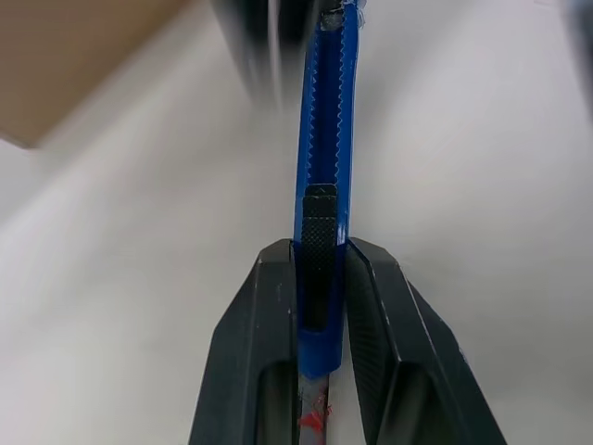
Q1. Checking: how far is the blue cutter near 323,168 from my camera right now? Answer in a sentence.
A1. From the viewpoint of this photo, the blue cutter near 323,168 is 9.6cm away.

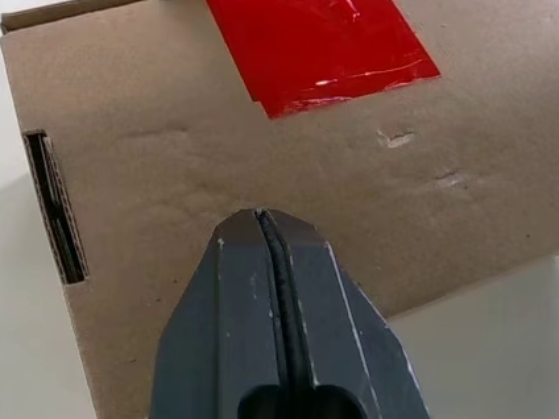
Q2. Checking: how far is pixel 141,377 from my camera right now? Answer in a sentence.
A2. From the viewpoint of this photo, pixel 141,377 is 9.1cm away.

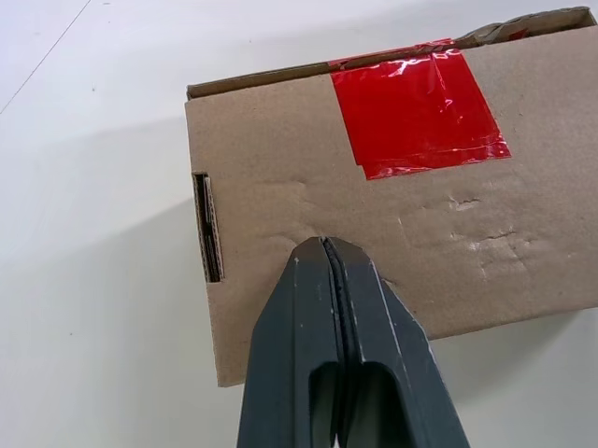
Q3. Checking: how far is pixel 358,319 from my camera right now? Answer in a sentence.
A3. From the viewpoint of this photo, pixel 358,319 is 6.4cm away.

